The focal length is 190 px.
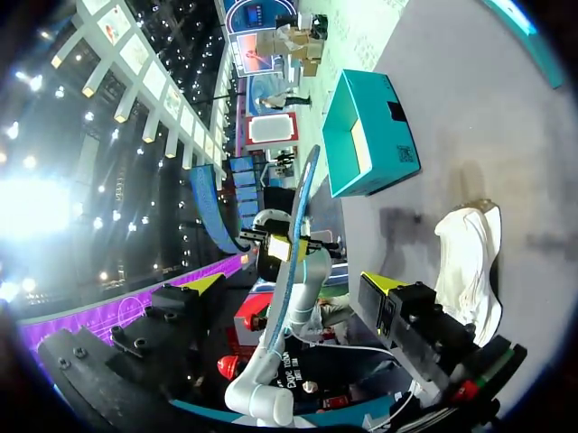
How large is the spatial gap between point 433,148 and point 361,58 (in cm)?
237.0

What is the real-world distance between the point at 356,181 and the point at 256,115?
826.3cm

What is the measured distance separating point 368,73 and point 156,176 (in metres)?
7.235

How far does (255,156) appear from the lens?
808.0cm

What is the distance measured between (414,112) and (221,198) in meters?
8.425

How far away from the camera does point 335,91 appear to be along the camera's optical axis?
507mm

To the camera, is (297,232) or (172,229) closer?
(297,232)

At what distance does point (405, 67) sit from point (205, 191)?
8.211m

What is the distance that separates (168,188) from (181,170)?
107.5 centimetres

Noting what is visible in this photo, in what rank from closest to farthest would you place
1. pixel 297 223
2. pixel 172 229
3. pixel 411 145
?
1. pixel 297 223
2. pixel 411 145
3. pixel 172 229

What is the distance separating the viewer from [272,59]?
19.108 ft

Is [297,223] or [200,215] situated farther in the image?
[200,215]

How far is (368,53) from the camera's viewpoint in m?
1.575

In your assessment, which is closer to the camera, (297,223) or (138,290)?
(297,223)

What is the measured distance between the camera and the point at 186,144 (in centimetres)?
681.7

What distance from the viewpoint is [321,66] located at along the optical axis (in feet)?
11.237

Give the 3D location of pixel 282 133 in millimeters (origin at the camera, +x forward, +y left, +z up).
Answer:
(7618, 460, 3137)

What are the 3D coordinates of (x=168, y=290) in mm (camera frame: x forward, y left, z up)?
(69, 58, -38)

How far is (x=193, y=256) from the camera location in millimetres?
7523

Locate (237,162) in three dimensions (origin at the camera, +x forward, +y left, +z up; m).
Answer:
(8.008, 2.417, 1.971)

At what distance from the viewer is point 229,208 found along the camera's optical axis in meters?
8.116

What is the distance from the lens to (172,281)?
19.472 feet

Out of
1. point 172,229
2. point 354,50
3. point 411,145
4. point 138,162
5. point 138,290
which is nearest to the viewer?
point 411,145
